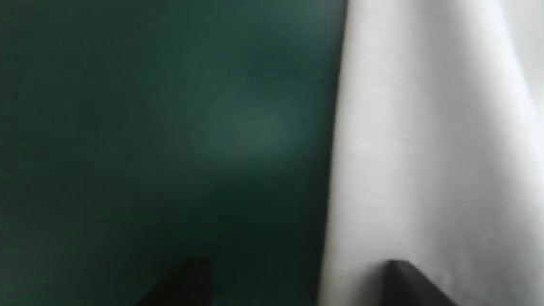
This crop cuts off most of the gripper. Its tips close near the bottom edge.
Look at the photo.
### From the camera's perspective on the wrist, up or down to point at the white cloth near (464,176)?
up

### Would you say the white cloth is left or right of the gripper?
right

